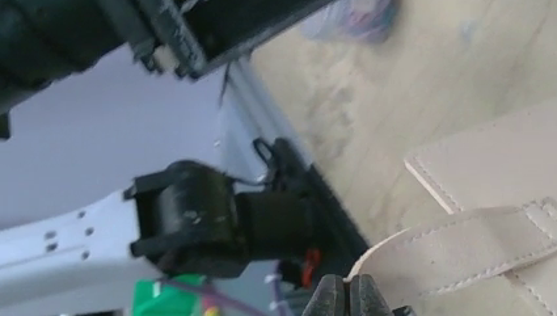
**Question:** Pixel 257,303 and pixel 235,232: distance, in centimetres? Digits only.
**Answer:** 23.4

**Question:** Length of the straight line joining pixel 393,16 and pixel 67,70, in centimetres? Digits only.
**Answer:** 23.4

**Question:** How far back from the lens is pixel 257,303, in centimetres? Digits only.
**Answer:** 65.4

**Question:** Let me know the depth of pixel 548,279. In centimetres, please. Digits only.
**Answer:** 15.5

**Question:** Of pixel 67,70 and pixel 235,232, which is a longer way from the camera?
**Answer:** pixel 235,232

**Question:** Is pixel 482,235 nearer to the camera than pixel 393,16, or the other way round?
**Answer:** pixel 482,235

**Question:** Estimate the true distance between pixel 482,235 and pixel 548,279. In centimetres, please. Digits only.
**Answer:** 2.3

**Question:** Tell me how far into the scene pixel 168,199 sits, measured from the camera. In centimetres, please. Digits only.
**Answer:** 44.4

